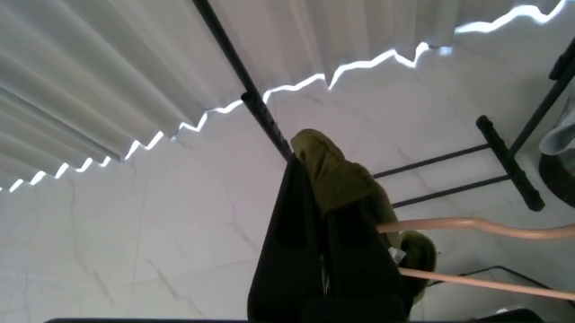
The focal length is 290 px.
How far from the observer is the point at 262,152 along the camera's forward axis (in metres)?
1.46

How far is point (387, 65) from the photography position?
57.92 inches

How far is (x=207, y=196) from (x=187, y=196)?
0.400ft

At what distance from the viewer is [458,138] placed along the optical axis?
119.4 centimetres

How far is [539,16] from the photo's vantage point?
132.9 centimetres

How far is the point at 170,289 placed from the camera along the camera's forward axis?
125.7cm

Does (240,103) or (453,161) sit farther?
(240,103)

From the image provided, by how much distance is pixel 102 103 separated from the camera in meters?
1.43

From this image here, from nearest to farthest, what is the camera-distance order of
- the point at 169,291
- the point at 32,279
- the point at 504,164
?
the point at 504,164, the point at 169,291, the point at 32,279

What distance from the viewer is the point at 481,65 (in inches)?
51.78

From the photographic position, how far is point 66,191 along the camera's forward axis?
174.1cm

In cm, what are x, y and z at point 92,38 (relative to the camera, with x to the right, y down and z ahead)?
(-76.2, -49.1, 113.3)

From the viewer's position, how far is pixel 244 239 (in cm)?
126.8

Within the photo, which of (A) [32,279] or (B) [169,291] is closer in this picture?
(B) [169,291]

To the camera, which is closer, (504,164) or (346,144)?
(504,164)

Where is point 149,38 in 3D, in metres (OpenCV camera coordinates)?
(-0.566, -0.518, 1.203)

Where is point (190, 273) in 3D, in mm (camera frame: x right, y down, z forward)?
(-414, 480, 1265)

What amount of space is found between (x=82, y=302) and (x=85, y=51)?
44.50 inches

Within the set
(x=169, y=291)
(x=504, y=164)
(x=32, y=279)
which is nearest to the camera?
(x=504, y=164)

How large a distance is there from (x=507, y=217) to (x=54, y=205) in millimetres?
2262

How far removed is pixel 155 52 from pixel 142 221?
823 millimetres

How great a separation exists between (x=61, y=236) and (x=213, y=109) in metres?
1.09

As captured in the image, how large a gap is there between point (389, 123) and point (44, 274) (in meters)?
1.89
